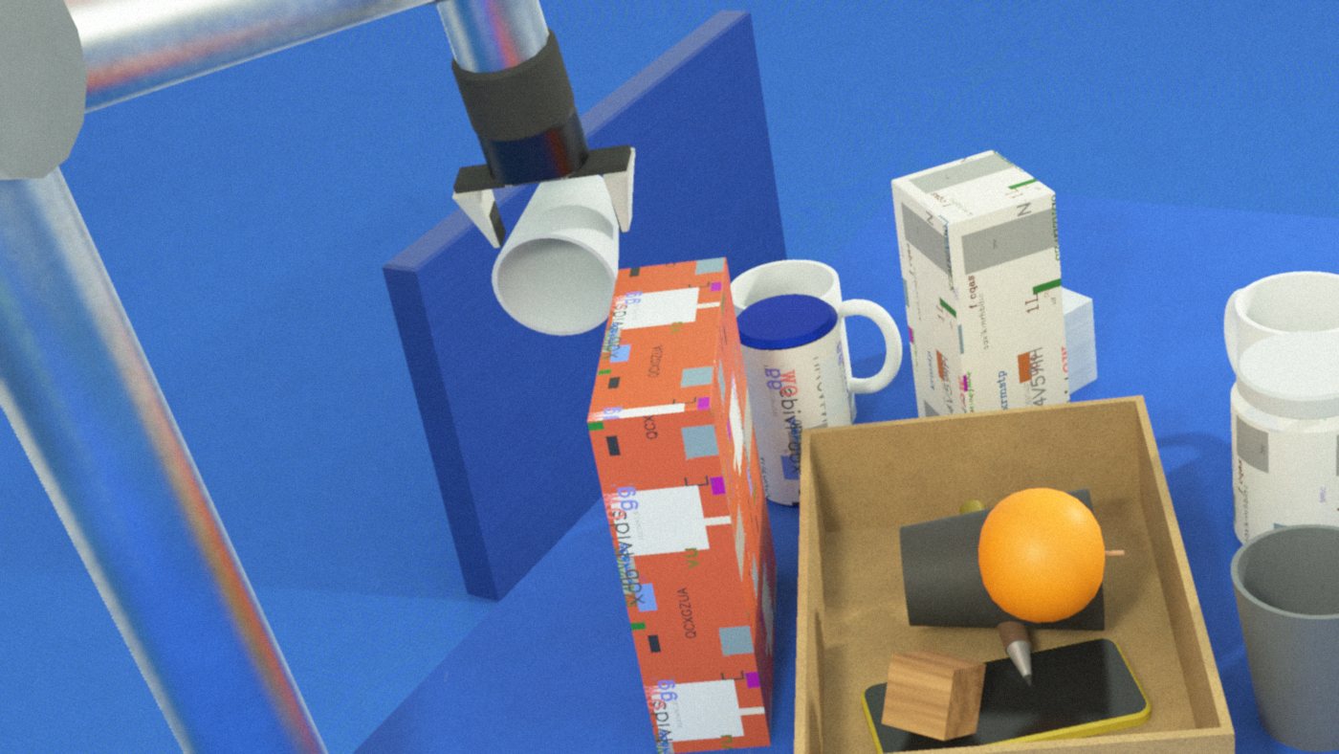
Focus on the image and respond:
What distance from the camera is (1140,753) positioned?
89.3 cm

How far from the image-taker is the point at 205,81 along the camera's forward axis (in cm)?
464.9

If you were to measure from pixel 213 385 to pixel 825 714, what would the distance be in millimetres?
2381

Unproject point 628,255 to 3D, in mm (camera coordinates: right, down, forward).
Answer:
(-57, -171, 2752)

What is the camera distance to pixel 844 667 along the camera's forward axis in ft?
3.56

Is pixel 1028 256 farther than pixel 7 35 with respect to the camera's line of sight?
Yes

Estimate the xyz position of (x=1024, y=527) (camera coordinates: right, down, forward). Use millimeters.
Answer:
(177, 75, 978)

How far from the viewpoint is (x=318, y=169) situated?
4.04 meters

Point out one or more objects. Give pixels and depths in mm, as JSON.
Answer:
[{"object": "can", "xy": [791, 383], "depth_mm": 1184}, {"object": "phone", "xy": [1041, 711], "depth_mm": 1015}]

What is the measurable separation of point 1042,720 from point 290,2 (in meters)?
0.52

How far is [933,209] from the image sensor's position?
1154mm

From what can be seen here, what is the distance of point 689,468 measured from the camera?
957 mm

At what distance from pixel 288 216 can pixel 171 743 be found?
63.43 inches

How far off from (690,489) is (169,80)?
332 mm

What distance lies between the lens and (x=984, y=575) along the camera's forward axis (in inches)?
39.25

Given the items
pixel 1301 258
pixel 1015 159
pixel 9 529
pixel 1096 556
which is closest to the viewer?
pixel 1096 556

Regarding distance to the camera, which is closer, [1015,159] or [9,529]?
[9,529]

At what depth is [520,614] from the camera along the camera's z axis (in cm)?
118.3
